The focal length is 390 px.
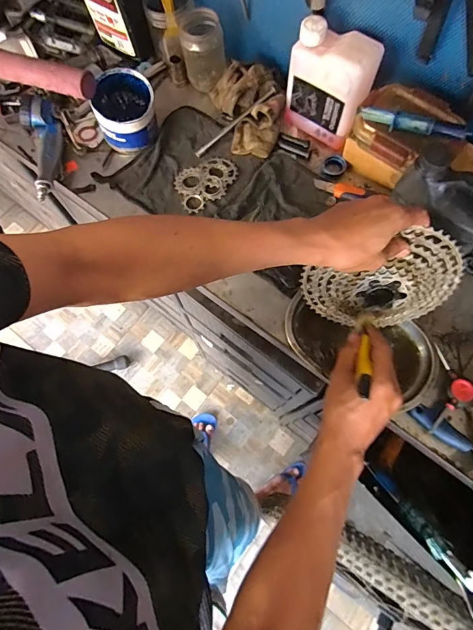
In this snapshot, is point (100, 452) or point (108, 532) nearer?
point (108, 532)

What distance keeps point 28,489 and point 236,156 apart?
0.601 metres

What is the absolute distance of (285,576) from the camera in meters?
0.377

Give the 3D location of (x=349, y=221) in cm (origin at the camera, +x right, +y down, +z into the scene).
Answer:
(11.3, -9.5, 38.7)

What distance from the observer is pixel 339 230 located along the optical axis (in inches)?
15.09

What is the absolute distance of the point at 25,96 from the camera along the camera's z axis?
0.661 metres

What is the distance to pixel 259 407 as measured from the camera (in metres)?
1.368

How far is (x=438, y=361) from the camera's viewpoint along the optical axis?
54.2cm

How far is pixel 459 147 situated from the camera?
525 mm

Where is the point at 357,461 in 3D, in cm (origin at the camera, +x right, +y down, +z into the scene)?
(13.4, 16.2, 43.8)

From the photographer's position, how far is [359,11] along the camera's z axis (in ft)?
1.684

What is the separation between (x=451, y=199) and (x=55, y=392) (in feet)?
1.600

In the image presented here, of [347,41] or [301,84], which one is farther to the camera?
[301,84]

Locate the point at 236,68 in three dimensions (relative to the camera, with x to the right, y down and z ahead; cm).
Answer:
(0.1, -42.5, 64.9)

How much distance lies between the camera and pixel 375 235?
1.247 feet

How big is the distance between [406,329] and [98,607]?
1.673 feet

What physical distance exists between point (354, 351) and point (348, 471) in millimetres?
136

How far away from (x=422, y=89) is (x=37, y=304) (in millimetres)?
584

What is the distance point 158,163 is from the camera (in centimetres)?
68.5

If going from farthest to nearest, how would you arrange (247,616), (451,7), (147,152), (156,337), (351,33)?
(156,337)
(147,152)
(351,33)
(451,7)
(247,616)

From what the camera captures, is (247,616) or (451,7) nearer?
(247,616)

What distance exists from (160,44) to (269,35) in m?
0.205

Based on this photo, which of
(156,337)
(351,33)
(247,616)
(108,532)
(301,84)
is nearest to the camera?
(108,532)
